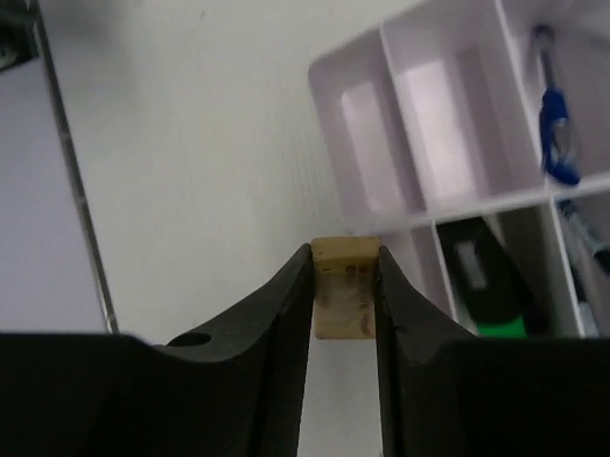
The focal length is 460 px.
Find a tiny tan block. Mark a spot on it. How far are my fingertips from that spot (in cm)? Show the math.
Where the fingertips would meet: pixel (345, 256), depth ≈ 14.9 cm
Tiny tan block: pixel (345, 261), depth ≈ 13.8 cm
Ahead = object depth - fingertip depth = 13.8 - 14.9 = -1.1 cm
Right of the fingertips ≈ 0.0 cm
Down from the fingertips ≈ 0.0 cm
Straight-line distance = sqrt(ahead^2 + right^2 + down^2) = sqrt((-1.1)^2 + 0.0^2 + 0.0^2) = 1.1 cm
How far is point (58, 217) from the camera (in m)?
0.362
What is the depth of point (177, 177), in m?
0.342
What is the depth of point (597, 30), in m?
0.249
